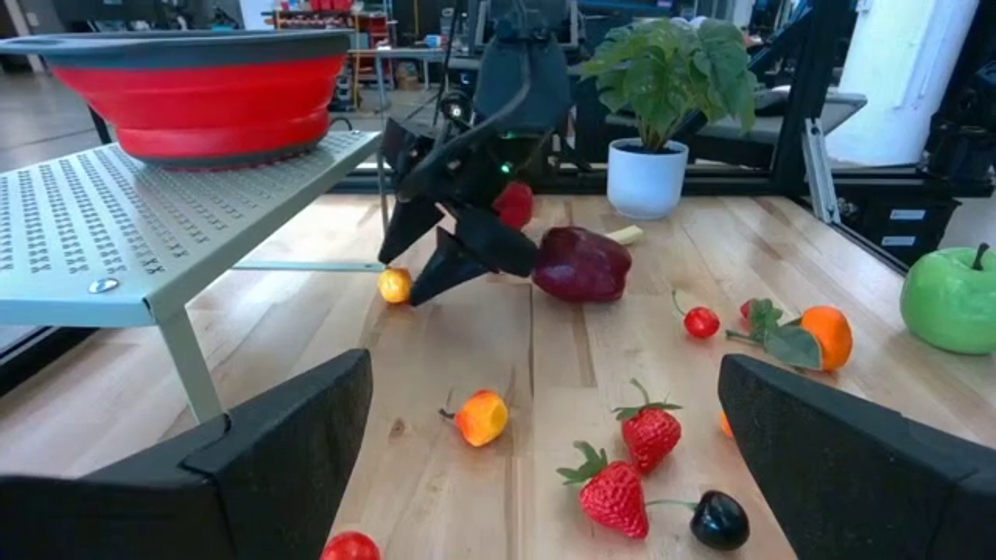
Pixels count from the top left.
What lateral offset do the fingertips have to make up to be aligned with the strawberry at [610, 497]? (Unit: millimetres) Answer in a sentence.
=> Measured sideways from the fingers, the position of the strawberry at [610, 497] is 41 millimetres right.
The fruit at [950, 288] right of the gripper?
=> Yep
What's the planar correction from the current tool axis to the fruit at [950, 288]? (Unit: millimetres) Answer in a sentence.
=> In the gripper's own frame, pointing the fingers straight at the fruit at [950, 288] calls for a shift of 320 millimetres right and 74 millimetres down.
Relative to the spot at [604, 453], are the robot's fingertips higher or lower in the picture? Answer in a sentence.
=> The robot's fingertips are higher in the picture.
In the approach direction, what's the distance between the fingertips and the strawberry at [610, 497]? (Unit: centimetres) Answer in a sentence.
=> Ignoring sideways offset, the strawberry at [610, 497] is ahead of the fingertips along the gripper's pointing direction by 9.2 centimetres.
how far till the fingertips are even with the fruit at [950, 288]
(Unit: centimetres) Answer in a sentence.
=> Moving straight along its axis, the tool tip reaches the level of the fruit at [950, 288] after 25.1 centimetres.
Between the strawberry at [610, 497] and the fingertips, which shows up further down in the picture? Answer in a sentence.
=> In the picture, the strawberry at [610, 497] appears further down.
